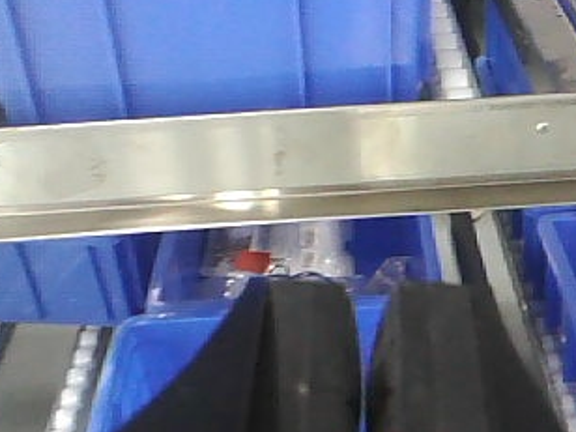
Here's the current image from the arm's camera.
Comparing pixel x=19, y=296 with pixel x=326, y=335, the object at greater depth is pixel x=19, y=296.
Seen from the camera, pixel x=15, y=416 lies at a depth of 131.0cm.
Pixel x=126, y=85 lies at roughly 69.5cm from the camera.
